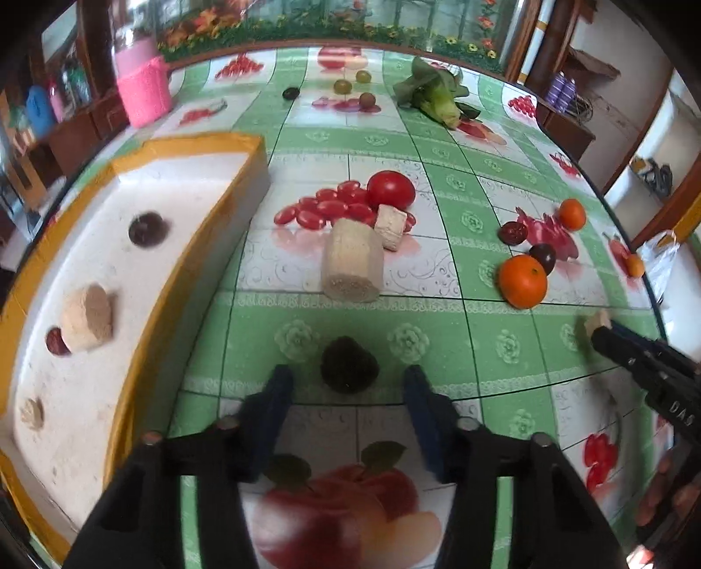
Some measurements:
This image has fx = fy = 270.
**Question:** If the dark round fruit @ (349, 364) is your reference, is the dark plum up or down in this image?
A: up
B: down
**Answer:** A

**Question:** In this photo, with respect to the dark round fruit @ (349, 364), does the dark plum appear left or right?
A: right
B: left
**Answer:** B

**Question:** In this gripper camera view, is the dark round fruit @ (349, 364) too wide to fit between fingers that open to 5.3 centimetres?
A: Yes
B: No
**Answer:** B

